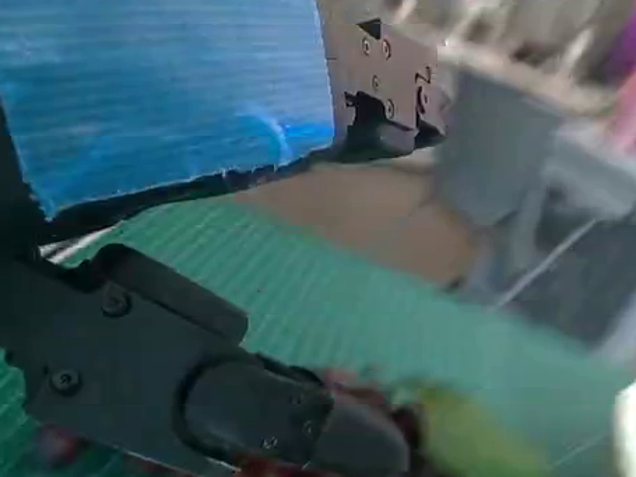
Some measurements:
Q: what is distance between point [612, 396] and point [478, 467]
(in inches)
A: 11.2 in
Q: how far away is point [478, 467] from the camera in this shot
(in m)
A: About 0.191 m.
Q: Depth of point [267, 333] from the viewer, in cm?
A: The depth is 33.4 cm.
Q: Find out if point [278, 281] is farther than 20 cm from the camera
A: yes
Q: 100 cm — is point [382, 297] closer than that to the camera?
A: yes
